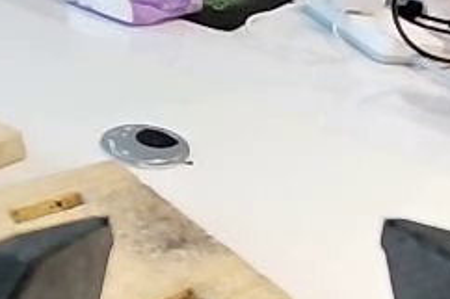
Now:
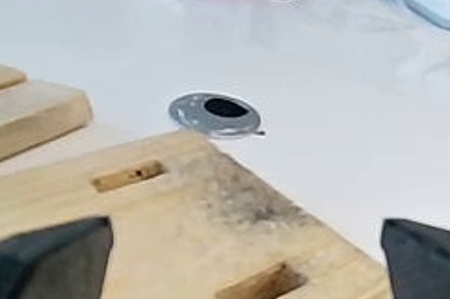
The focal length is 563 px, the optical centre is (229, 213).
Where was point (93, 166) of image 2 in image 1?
[14, 198]
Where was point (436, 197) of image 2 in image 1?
[351, 224]
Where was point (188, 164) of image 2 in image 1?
[108, 195]
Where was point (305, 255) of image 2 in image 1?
[211, 281]
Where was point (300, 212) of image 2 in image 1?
[211, 240]
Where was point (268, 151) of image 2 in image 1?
[193, 183]
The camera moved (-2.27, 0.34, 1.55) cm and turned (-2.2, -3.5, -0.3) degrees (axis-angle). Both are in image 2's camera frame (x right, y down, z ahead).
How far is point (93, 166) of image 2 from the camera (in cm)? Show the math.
Match in image 1: (14, 198)
Lens distortion: small
With the camera's turn undone = (14, 198) rotated by (2.2, 3.5, 0.3) degrees = (52, 176)
Shift in x = 52 - 93 = -41 px
Pixels from centre = 52 - 229 = -177 px
Depth = (focal length * move right - pixels from centre * move ahead) / shift = (563 * (-2.27) - (-177) * 1.55) / (-41) = (-1278.01 - (-274.35)) / (-41) = -1003.66 / (-41) = 24.5 cm
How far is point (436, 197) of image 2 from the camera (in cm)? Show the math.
Match in image 1: (351, 224)
Lens distortion: small
With the camera's turn undone = (351, 224) rotated by (2.2, 3.5, 0.3) degrees = (388, 203)
Shift in x = 388 - 436 = -48 px
Pixels from centre = 388 - 229 = 159 px
Depth = (focal length * move right - pixels from centre * move ahead) / shift = (563 * (-2.27) - 159 * 1.55) / (-48) = (-1278.01 - 246.45) / (-48) = -1524.46 / (-48) = 31.8 cm
